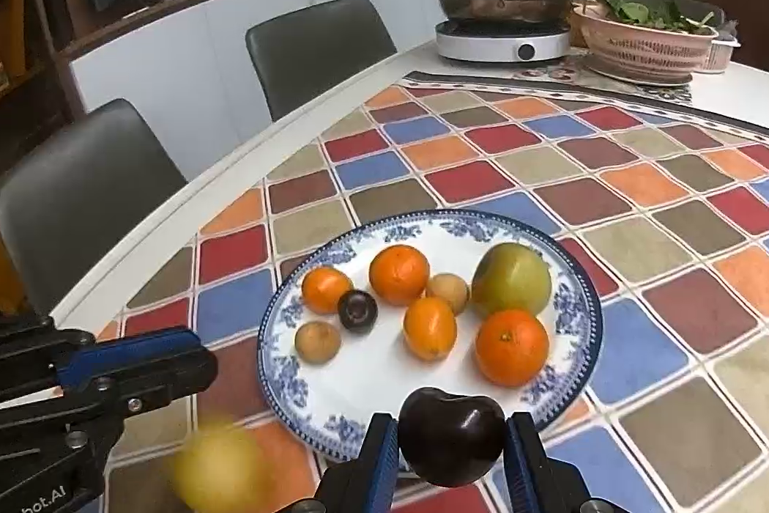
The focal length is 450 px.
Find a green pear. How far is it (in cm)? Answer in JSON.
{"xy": [511, 277], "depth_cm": 25.3}
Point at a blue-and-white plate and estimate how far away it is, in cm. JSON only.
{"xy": [370, 386], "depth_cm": 25.5}
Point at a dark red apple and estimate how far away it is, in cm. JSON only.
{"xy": [453, 436], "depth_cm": 11.2}
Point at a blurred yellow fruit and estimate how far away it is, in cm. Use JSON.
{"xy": [221, 463], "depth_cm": 18.7}
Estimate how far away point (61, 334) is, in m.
0.127
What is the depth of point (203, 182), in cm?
48.2
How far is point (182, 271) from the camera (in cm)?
35.7
